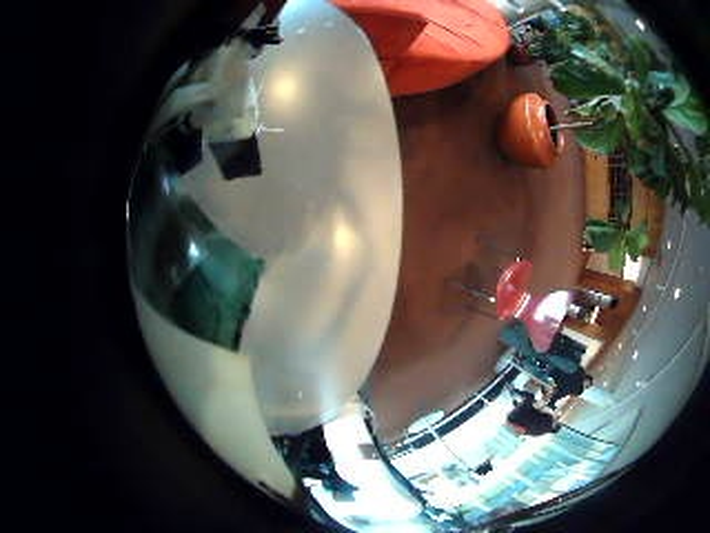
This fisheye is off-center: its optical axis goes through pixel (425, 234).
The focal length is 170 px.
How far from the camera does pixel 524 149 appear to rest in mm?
1061

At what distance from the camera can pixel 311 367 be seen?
0.15 metres

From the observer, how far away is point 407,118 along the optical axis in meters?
0.89

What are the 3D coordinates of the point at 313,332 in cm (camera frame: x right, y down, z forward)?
(-13.1, 11.3, 15.3)

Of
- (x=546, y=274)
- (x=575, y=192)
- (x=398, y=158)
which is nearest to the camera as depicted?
(x=398, y=158)

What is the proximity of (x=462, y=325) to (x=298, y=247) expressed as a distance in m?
1.65

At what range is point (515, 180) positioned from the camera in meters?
1.55

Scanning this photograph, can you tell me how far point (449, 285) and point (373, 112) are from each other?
1.27 m

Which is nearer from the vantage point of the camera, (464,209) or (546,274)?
(464,209)

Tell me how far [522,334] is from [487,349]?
20.08 inches

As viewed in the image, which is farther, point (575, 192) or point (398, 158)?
point (575, 192)

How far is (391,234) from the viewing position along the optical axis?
190 millimetres

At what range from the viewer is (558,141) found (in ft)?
3.63

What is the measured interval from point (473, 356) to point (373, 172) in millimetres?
2289

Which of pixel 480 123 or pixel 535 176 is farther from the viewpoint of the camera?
pixel 535 176

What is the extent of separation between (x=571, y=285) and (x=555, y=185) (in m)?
3.74

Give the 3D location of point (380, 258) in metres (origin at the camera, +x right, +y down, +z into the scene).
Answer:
(-0.053, 0.028, 0.187)

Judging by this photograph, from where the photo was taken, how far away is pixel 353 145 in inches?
5.97

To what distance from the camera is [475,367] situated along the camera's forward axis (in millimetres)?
1824

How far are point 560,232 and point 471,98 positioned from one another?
2.78 m

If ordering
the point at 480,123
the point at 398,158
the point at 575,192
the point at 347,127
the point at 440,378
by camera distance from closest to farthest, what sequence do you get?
1. the point at 347,127
2. the point at 398,158
3. the point at 480,123
4. the point at 440,378
5. the point at 575,192

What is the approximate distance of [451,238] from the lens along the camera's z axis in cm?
120.9

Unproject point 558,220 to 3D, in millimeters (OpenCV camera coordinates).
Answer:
(2297, -240, 2422)
